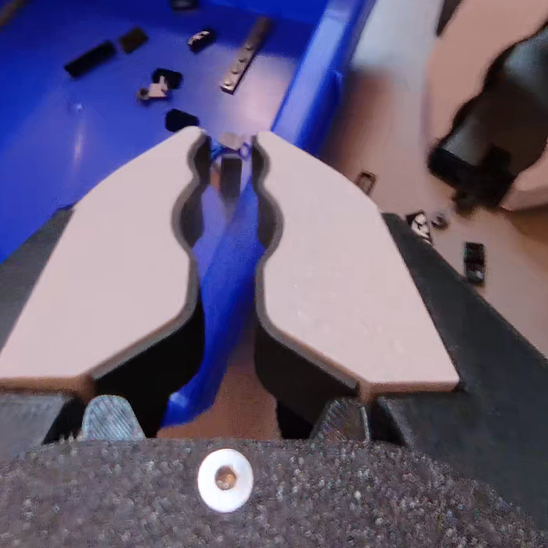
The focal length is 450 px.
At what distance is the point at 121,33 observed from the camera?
247mm

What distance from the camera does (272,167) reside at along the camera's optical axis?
0.344 feet

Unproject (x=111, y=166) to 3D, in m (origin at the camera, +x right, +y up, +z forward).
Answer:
(-0.090, 0.060, 0.237)

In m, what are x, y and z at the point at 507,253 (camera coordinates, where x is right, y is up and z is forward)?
(0.097, 0.012, 0.203)

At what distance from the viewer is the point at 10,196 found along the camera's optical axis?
0.244m

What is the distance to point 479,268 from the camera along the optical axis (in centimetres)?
20.2

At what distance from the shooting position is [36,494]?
52mm

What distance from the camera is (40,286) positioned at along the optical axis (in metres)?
0.076

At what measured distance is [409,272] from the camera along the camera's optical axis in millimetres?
85

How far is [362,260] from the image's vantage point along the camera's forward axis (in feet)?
0.283

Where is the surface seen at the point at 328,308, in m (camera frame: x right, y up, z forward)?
(0.008, -0.004, 0.078)

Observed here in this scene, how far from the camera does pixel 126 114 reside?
9.41 inches
